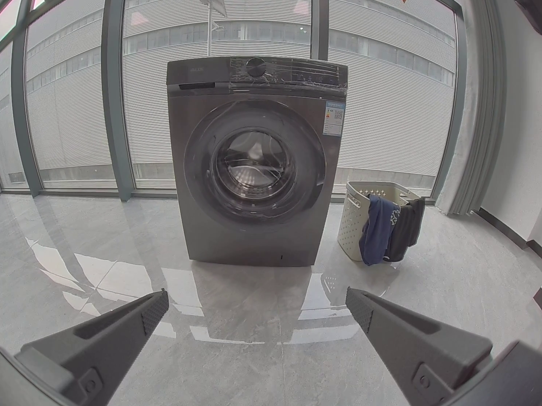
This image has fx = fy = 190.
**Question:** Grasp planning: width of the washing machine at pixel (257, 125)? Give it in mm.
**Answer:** 580 mm

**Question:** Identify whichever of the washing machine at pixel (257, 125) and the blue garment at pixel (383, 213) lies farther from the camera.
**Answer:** the blue garment

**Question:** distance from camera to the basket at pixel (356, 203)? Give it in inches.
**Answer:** 31.9 in

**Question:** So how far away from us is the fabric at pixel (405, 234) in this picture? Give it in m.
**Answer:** 0.750 m

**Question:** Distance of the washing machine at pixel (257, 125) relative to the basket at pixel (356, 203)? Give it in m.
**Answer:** 0.577 m

